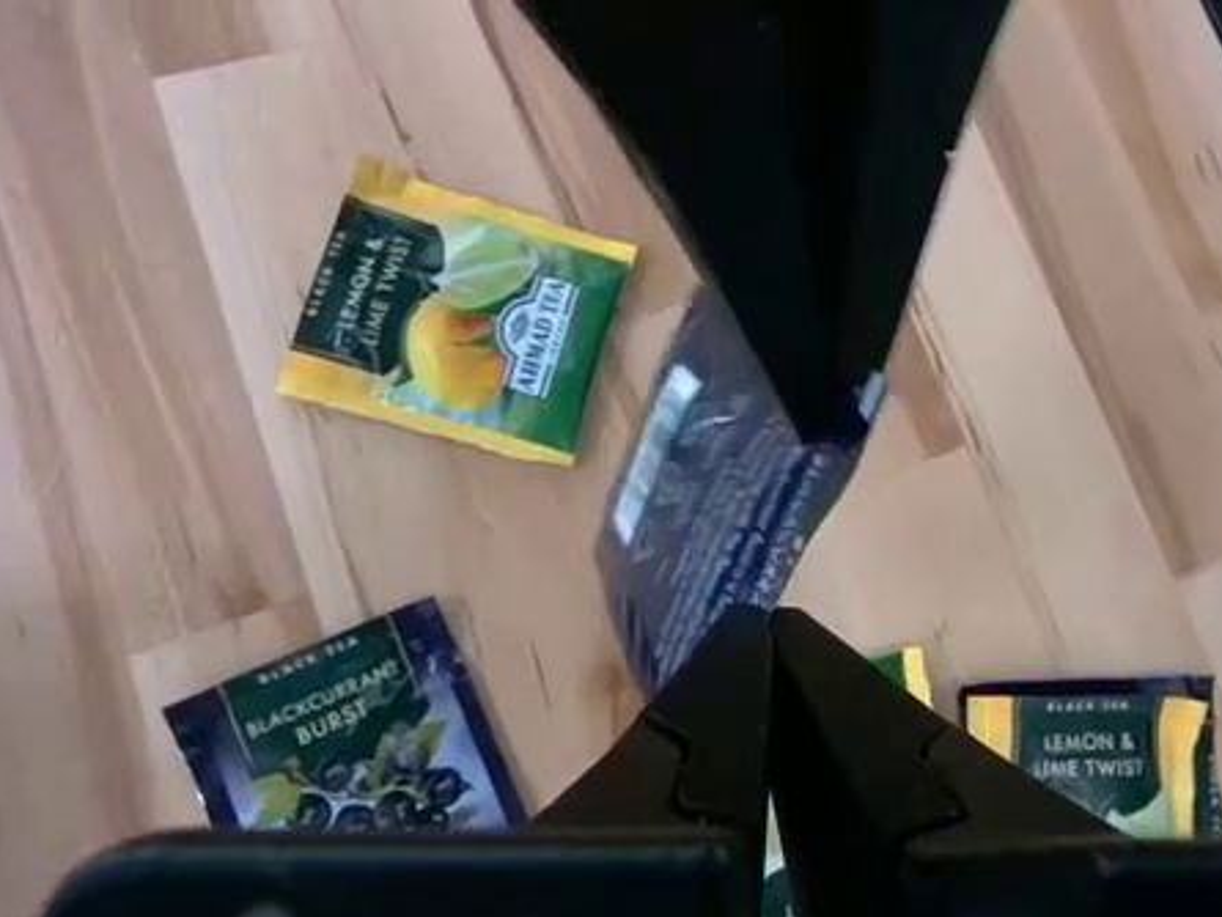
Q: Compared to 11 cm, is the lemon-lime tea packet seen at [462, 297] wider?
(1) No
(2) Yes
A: 1
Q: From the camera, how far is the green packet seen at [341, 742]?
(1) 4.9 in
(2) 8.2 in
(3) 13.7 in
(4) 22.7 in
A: 2
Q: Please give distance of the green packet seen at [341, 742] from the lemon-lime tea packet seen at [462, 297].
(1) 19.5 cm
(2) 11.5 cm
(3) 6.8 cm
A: 2
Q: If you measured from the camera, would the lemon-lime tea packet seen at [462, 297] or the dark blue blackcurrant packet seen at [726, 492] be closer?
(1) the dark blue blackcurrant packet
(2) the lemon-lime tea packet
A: 1
